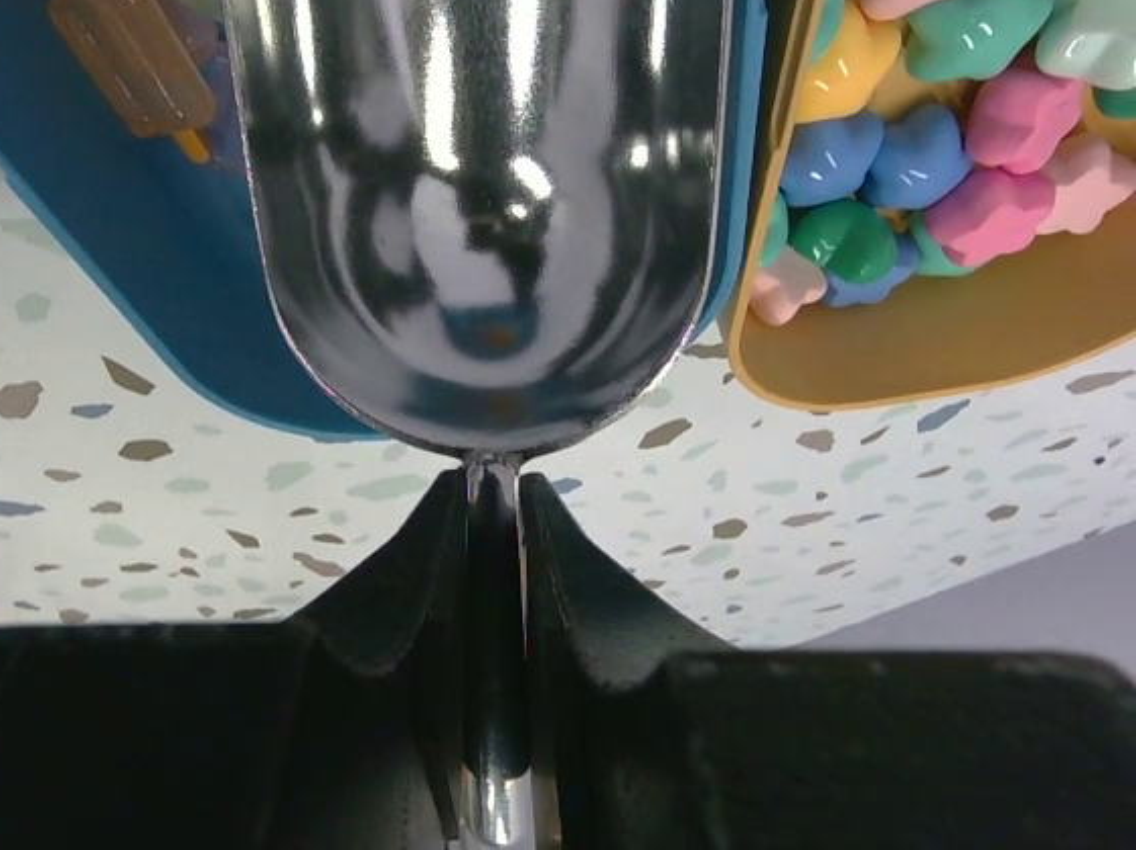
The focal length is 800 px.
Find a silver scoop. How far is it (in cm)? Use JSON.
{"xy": [480, 61], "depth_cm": 10.7}
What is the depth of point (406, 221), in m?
0.115
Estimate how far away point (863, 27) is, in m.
0.135
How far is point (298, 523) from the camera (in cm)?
29.4
